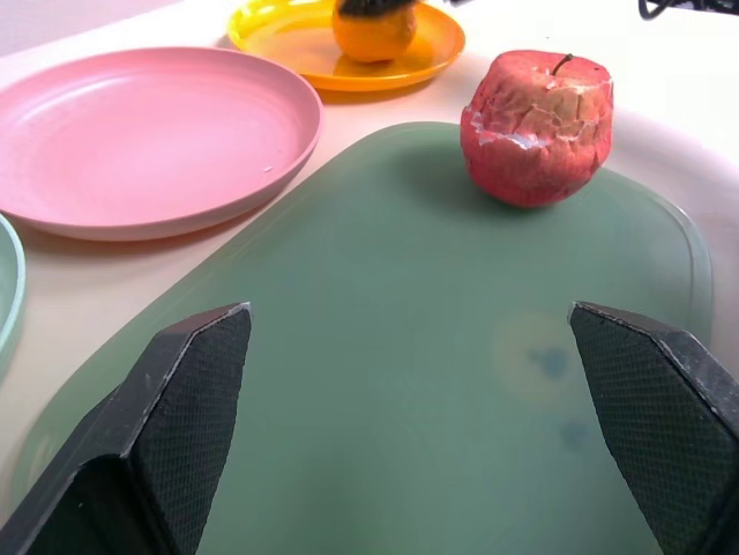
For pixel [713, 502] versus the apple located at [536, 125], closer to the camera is pixel [713, 502].
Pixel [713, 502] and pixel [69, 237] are 0.264 meters apart.
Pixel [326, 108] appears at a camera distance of 0.330 meters.
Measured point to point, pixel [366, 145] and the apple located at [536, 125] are 0.116 meters apart.
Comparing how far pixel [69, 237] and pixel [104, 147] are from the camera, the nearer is pixel [69, 237].
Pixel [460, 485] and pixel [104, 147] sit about 0.276 meters from each other.
